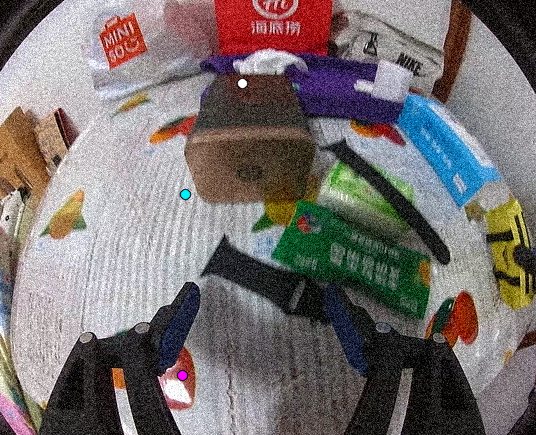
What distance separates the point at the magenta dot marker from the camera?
about 9.3 cm
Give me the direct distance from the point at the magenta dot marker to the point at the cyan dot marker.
about 13.7 cm
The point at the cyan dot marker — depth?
about 16.6 cm
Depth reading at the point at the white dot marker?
about 15.6 cm
